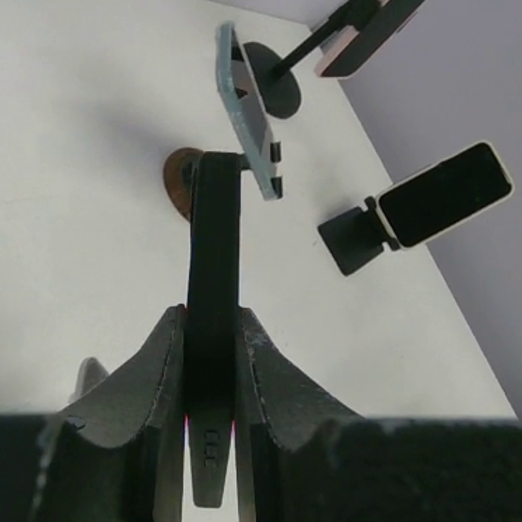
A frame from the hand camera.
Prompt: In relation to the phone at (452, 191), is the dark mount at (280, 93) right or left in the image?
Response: left

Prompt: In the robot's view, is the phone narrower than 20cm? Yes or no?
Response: Yes

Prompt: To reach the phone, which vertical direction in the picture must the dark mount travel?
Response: down

